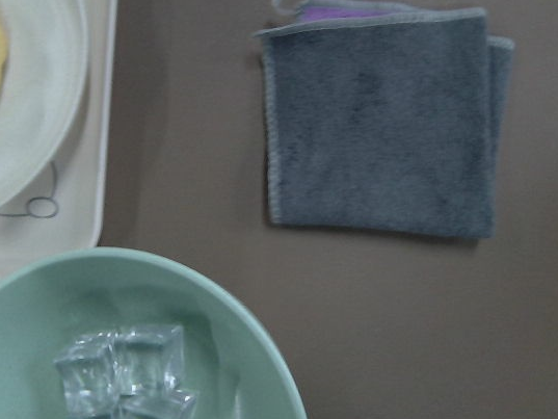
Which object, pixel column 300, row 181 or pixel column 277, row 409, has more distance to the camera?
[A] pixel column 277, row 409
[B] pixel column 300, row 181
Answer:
[B] pixel column 300, row 181
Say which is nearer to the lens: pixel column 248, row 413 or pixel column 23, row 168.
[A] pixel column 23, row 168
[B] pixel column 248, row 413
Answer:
[B] pixel column 248, row 413
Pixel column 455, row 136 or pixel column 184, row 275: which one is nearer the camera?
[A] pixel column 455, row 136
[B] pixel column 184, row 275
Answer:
[B] pixel column 184, row 275
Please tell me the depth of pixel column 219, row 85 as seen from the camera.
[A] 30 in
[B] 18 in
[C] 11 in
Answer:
[C] 11 in
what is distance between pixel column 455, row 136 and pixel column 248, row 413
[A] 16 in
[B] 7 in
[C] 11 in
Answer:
[B] 7 in
